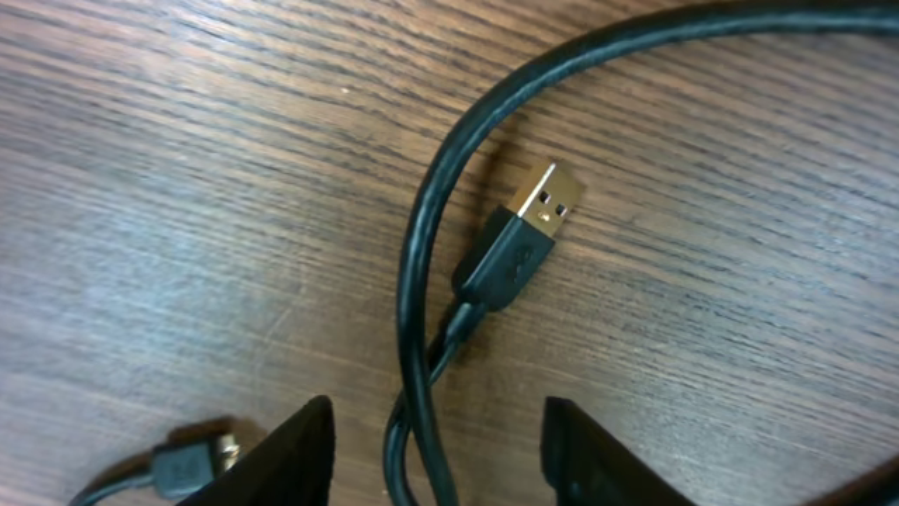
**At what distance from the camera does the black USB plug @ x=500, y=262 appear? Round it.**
9cm

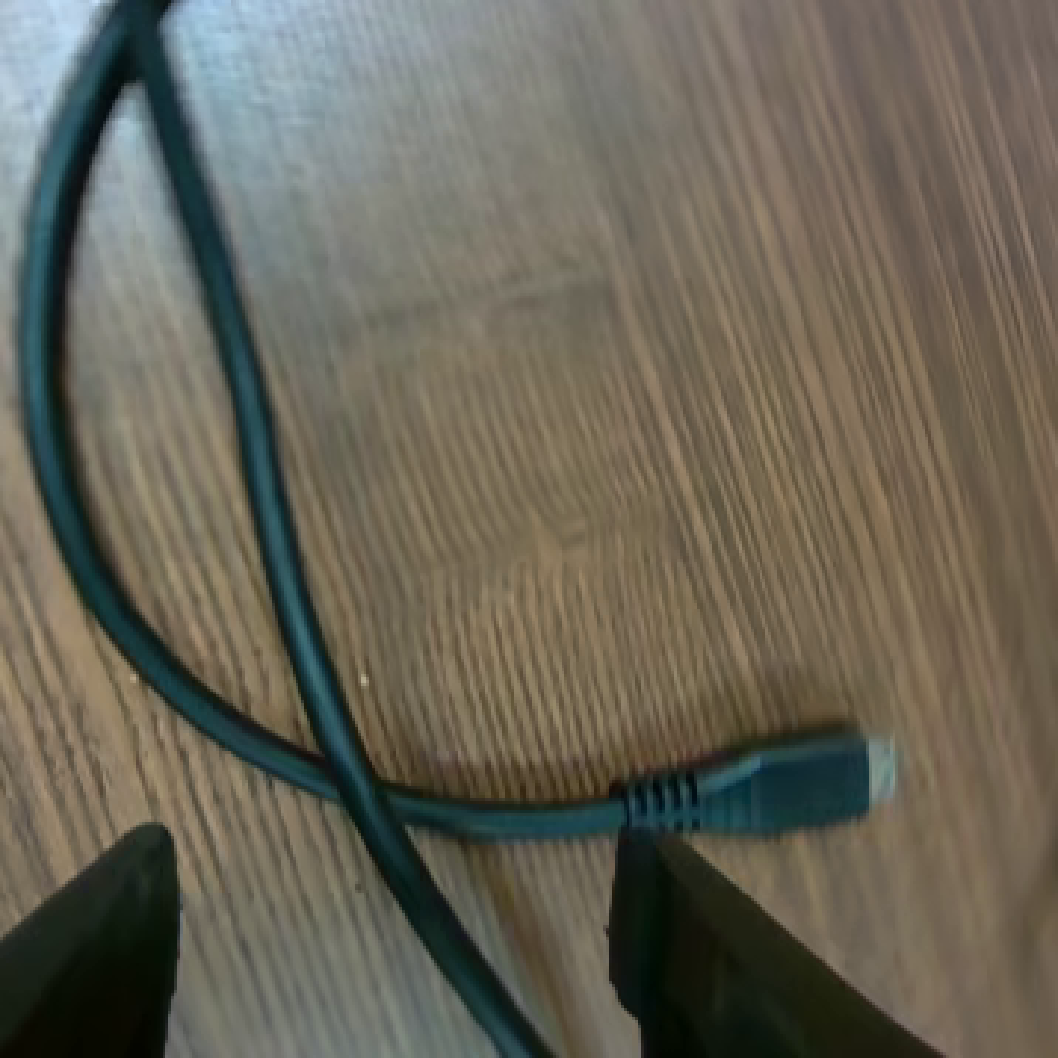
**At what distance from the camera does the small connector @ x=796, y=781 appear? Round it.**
15cm

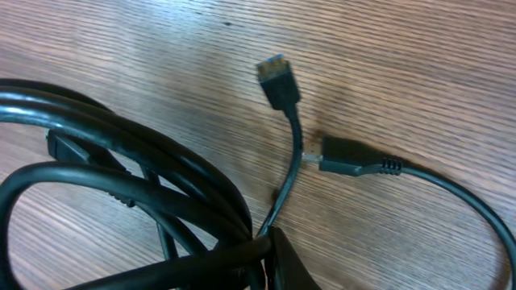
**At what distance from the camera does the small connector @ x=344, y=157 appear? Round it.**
14cm

